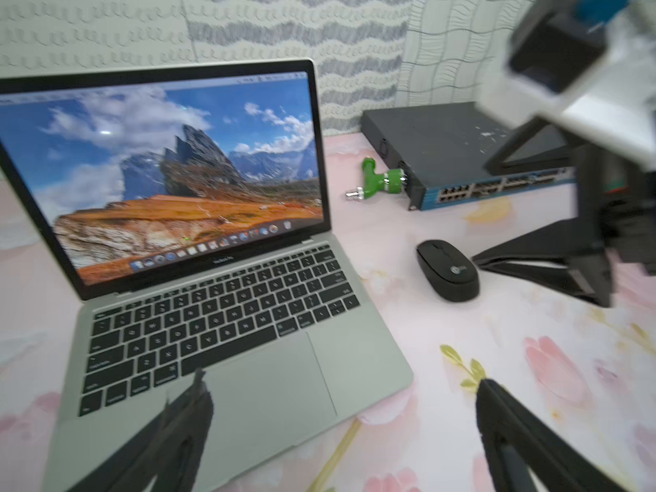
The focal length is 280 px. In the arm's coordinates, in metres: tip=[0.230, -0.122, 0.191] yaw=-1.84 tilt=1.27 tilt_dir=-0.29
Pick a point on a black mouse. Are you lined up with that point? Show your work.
Black mouse: at (448, 269)
Going straight down, the gripper lands at: (334, 479)
Offset right in the picture ≈ 0.138 m
Offset up in the picture ≈ 0.188 m
Picture right, in the arm's axes = (cos(yaw), sin(yaw)) = (cos(-1.84), sin(-1.84)) = (-0.266, -0.964)
Picture up, in the arm's axes = (-sin(yaw), cos(yaw)) = (0.964, -0.266)
Move = offset right * picture right + offset up * picture up = 0.138 * (-0.266, -0.964) + 0.188 * (0.964, -0.266) = (0.145, -0.183) m
Goal = tip + move = (0.230, -0.122) + (0.145, -0.183) = (0.375, -0.305) m
Length of the move = sqrt(0.145^2 + (-0.183)^2) = 0.233 m
Lined up (within 0.02 m)? 0.233 >= 0.02, so no
